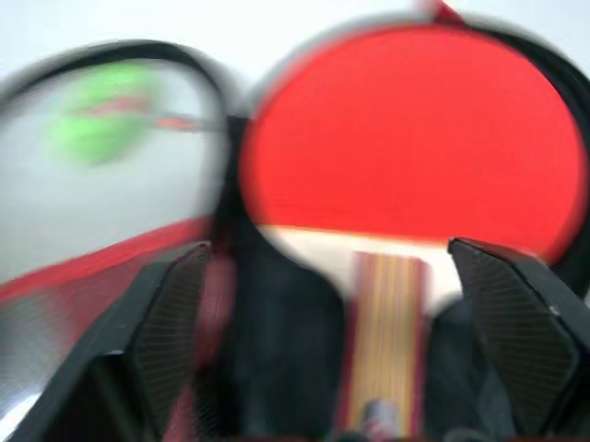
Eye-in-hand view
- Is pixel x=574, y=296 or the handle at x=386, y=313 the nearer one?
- pixel x=574, y=296
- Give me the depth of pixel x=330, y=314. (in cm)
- 15.4 centimetres
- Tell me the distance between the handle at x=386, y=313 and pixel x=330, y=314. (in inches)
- 0.9 inches
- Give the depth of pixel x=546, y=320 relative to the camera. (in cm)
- 6.4 centimetres
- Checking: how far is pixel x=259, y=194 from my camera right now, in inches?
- 7.4 inches
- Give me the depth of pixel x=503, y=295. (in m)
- 0.078 metres
